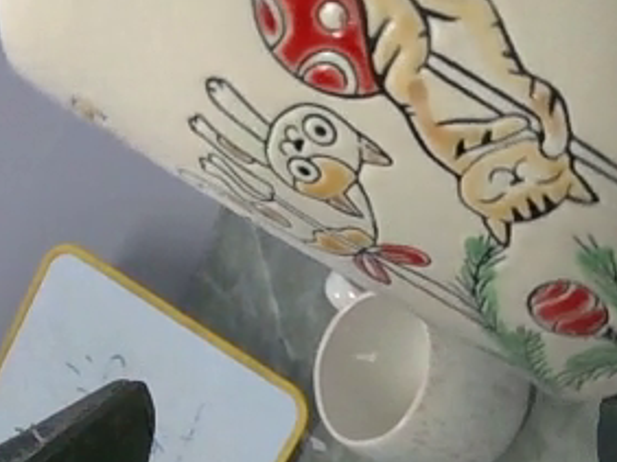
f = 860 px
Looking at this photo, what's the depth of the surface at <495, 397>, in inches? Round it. 15 inches.
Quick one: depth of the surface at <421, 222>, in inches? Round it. I'd estimate 5 inches.
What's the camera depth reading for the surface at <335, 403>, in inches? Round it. Around 17 inches.
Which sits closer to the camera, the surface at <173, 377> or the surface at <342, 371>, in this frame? The closer one is the surface at <342, 371>.
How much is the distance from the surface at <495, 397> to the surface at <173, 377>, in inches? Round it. Around 9 inches, point to point.
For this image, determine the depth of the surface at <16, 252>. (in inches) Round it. About 25 inches from the camera.
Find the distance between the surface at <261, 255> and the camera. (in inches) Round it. That's 26 inches.
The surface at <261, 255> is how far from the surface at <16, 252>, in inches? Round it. ~7 inches
